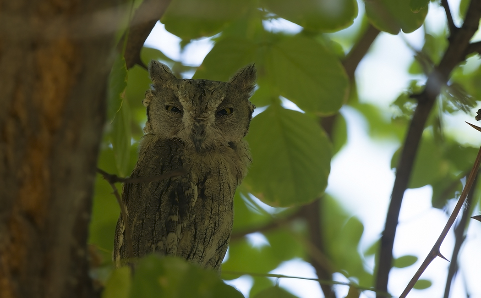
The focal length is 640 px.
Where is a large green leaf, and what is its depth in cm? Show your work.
Pixel: (283, 69)
Edges: (211, 50), (348, 86)
Size in pixels = sqrt((348 - 211)**2 + (86 - 50)**2) = 142 px
Physical size ~ 8.5 cm
Distance = focal length * physical size / size in pixels = 640 * 8.5 / 142 = 38.3 cm
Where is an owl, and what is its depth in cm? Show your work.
Pixel: (204, 159)
Edges: (165, 254), (210, 80)
Size in pixels = sqrt((210 - 165)**2 + (254 - 80)**2) = 180 px
Physical size ~ 10.5 cm
Distance = focal length * physical size / size in pixels = 640 * 10.5 / 180 = 37.3 cm
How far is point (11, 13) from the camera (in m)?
0.232
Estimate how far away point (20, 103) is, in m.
0.234
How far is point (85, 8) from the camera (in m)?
0.235
